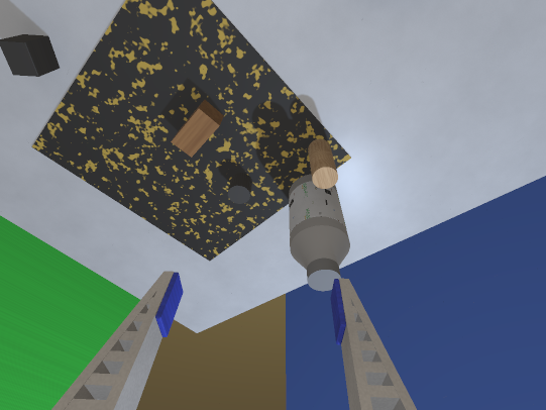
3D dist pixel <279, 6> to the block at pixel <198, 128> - 130 millimeters
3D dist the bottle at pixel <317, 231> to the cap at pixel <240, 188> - 105 millimeters
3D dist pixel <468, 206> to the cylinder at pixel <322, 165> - 229 millimeters
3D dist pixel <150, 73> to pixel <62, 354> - 569 millimeters
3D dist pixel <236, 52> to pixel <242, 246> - 255 millimeters
